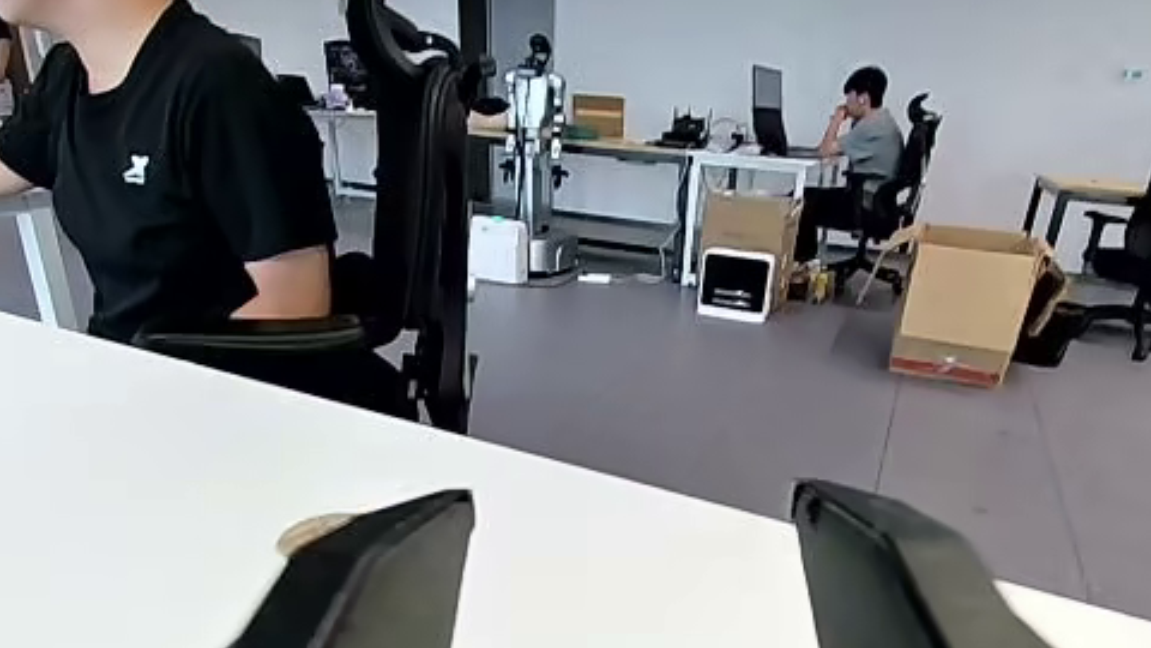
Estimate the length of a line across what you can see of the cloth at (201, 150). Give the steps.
Actual size ≈ 32.0 cm
Endpoints: (63, 223), (294, 101)
Apparent size = √((294 − 63)² + (223 − 101)²) = 261 px
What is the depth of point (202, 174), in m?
0.811
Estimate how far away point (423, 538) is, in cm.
8.4
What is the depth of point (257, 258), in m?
0.836
